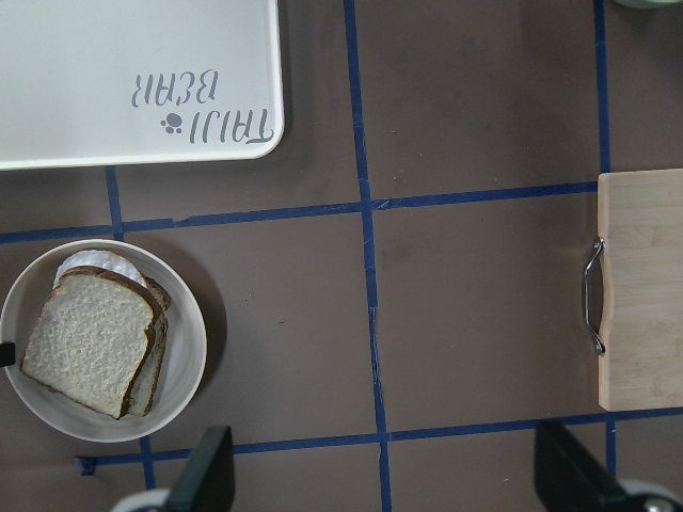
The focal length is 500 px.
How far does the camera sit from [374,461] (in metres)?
0.511

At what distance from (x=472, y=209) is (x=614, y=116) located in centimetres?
16.1

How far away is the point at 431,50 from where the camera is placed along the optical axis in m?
0.467

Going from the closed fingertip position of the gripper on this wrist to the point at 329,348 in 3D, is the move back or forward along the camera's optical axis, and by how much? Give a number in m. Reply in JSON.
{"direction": "forward", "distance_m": 0.338}

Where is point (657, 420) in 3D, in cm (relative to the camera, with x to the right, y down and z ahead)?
(32.3, 16.9, 50.7)

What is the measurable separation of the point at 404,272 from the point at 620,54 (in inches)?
11.43

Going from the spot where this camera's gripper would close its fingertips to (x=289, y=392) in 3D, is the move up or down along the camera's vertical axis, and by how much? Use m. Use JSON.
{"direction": "down", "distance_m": 0.080}

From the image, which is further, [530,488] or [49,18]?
[530,488]

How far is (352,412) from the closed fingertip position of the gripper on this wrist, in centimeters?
36.0

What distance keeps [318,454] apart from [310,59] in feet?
1.288

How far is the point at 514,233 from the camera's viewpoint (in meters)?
0.487

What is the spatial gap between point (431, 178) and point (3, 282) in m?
0.437

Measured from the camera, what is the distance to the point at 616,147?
0.478 meters

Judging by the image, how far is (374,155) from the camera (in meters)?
0.478

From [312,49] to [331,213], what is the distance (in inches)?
6.11

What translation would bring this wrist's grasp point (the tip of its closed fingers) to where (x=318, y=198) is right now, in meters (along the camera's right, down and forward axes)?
(-0.036, -0.113, 0.322)

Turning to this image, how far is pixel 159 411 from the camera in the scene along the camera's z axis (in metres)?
0.487

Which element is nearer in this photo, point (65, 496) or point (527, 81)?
point (527, 81)

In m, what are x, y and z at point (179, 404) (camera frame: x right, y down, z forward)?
(-0.158, 0.144, 0.479)

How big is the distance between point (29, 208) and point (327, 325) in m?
0.313

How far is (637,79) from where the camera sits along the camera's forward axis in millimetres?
471

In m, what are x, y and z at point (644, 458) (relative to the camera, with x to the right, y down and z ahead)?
(0.311, 0.210, 0.512)

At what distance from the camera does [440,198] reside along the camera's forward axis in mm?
483

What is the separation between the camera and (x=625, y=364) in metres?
0.487
